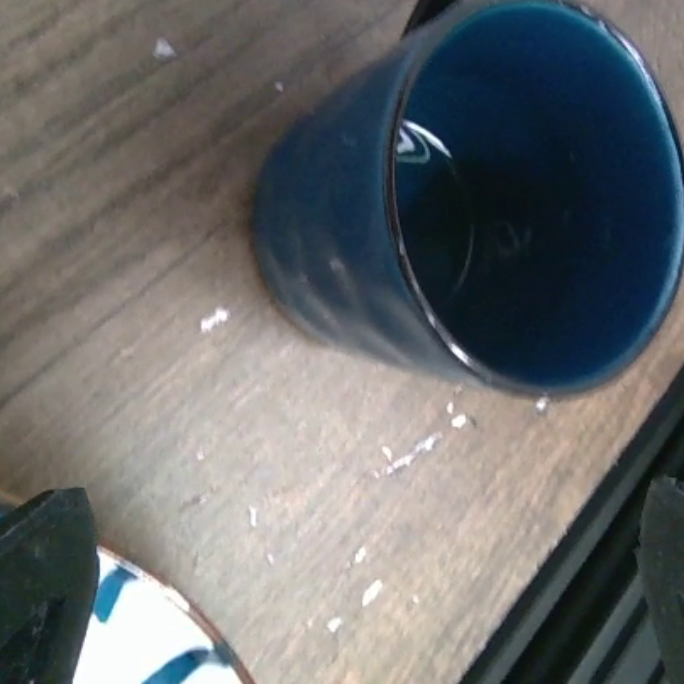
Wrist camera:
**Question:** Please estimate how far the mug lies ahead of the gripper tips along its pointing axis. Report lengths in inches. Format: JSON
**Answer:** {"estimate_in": 5.6}

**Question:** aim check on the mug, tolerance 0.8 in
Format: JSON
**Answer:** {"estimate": false}

